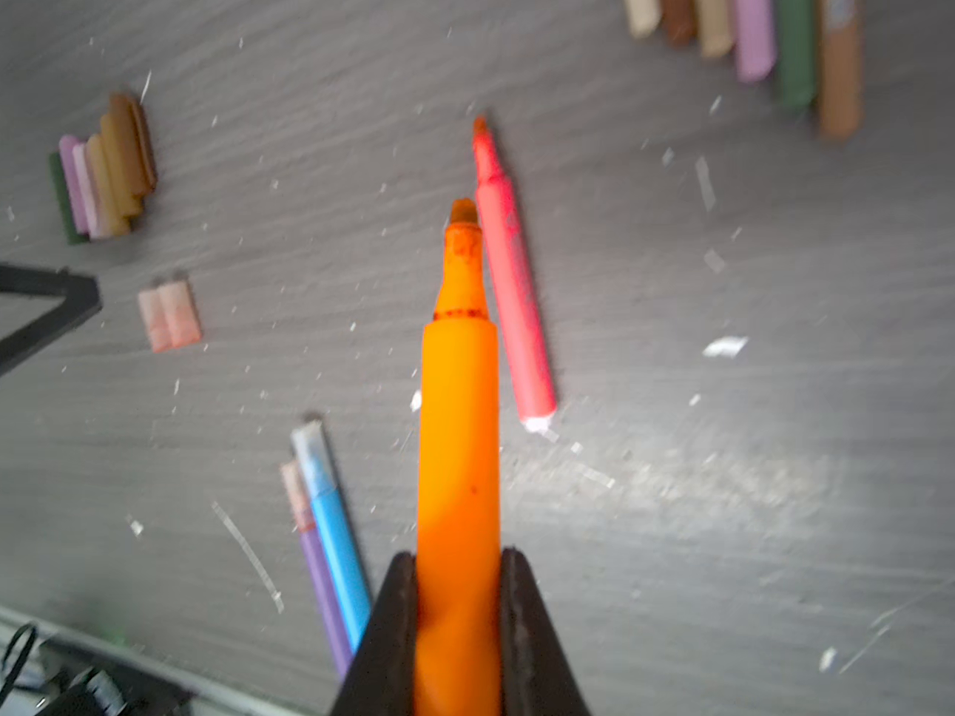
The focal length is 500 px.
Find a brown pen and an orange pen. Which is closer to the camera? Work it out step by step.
Brown pen: at (677, 18), depth ≈ 17.0 cm
Orange pen: at (460, 524), depth ≈ 8.2 cm
Depths: 8.2 < 17.0
Closer to the camera: orange pen
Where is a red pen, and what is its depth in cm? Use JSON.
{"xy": [514, 293], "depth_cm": 20.3}
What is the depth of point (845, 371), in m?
0.170
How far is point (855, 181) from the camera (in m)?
0.161
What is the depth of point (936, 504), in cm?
16.4
